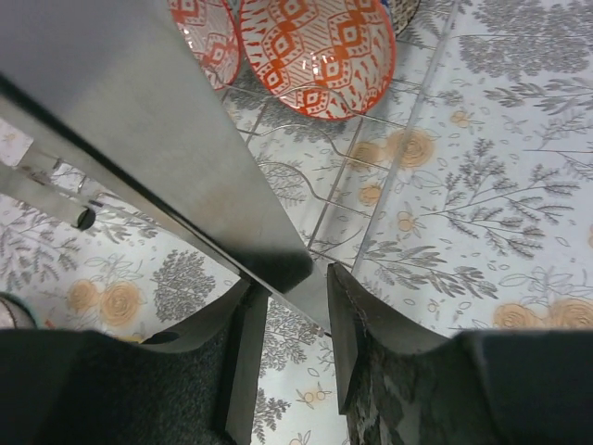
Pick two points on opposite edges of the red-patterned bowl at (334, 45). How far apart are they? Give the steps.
Physical size ≈ 11.5 cm
Edges: (249, 59), (395, 59)
Apparent size = 395 − 249 = 146 px
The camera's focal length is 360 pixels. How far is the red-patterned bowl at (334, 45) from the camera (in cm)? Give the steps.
Distance = focal length × physical size ÷ apparent size = 360 × 11.5 ÷ 146 = 28.4 cm
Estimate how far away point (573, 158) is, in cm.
28.8
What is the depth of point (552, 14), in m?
0.335
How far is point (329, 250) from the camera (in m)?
0.299
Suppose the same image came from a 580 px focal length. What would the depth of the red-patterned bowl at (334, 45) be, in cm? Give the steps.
Distance = focal length × physical size ÷ apparent size = 580 × 11.5 ÷ 146 = 45.7 cm
